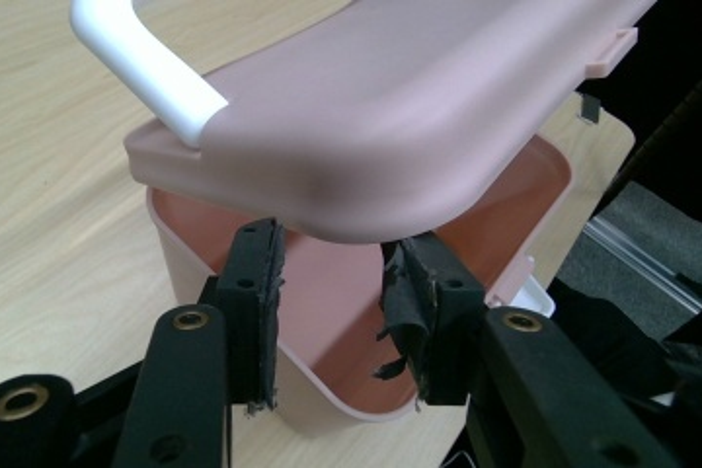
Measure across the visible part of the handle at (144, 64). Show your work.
True size ≈ 1.9 cm
Opposite edges: (126, 82), (162, 47)
Size in the image = sqrt((162 - 126)^2 + (82 - 47)^2) = 50 px
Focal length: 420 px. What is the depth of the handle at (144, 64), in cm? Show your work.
Depth = focal length * true size / size in the image = 420 * 1.9 / 50 = 16.0 cm
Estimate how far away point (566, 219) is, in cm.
41.1
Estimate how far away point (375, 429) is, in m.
0.283
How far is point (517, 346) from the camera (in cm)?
6.5
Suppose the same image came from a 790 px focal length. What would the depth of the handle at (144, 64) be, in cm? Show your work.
Depth = focal length * true size / size in the image = 790 * 1.9 / 50 = 30.0 cm
